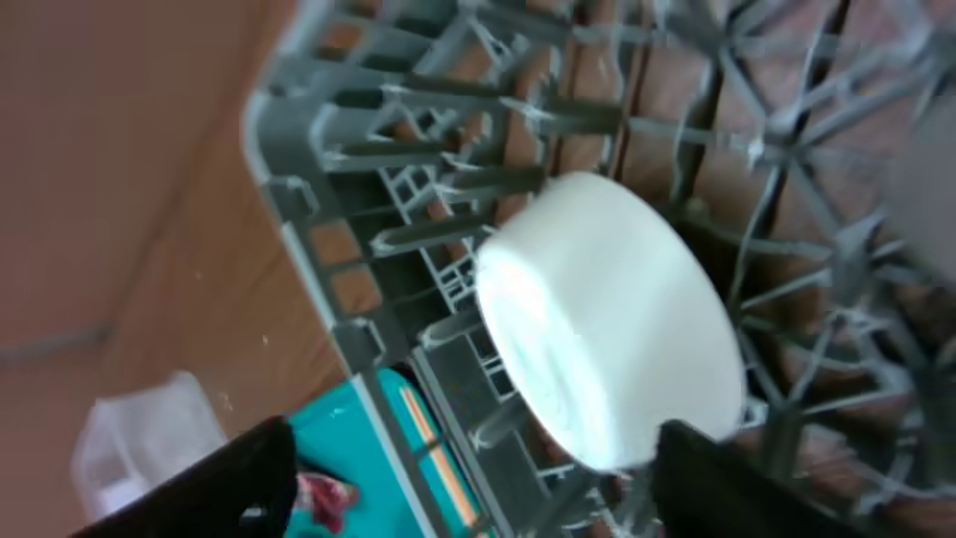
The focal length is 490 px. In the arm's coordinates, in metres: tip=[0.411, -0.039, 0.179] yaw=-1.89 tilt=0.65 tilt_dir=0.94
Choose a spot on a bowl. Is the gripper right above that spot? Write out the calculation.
Bowl: at (613, 323)
Going straight down, the gripper lands at: (601, 341)
Gap right in the picture ≈ 0.002 m
Gap up in the picture ≈ 0.005 m
Picture right, in the arm's axes = (cos(yaw), sin(yaw)) = (cos(-1.89), sin(-1.89)) = (-0.314, -0.949)
Picture up, in the arm's axes = (-sin(yaw), cos(yaw)) = (0.949, -0.314)
Move = gap right * picture right + gap up * picture up = 0.002 * (-0.314, -0.949) + 0.005 * (0.949, -0.314) = (0.004, -0.003) m
Target = tip + move = (0.411, -0.039) + (0.004, -0.003) = (0.415, -0.042) m
Distance to move = sqrt(0.004^2 + (-0.003)^2) = 0.005 m
Lined up (within 0.02 m)? 0.005 < 0.02, so yes
